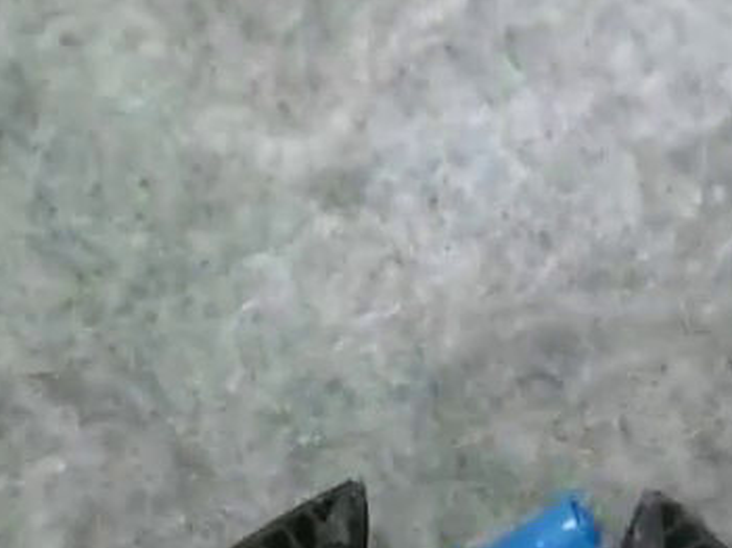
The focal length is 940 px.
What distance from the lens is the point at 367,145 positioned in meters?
0.13

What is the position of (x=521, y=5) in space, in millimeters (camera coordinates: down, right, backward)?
(-34, 20, -124)

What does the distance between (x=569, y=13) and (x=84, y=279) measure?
78mm

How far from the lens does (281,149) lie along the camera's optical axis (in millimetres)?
134

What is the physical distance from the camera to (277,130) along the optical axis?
134 millimetres

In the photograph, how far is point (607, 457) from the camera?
4.92 inches

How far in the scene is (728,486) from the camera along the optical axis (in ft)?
0.40

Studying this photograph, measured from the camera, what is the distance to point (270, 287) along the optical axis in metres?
0.14

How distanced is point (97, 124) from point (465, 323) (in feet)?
0.20

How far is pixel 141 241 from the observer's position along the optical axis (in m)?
0.14

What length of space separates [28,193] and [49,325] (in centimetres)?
1.9

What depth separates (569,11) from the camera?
0.12 m

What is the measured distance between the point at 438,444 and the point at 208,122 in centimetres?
5.5

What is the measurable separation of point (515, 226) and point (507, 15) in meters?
0.03

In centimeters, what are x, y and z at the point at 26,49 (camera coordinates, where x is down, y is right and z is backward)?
(-3.1, -4.8, -14.2)

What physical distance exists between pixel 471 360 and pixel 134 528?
0.191ft

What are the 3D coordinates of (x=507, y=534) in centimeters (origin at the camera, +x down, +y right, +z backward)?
(3.6, 2.0, -12.7)

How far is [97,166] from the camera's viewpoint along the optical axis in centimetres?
14.2
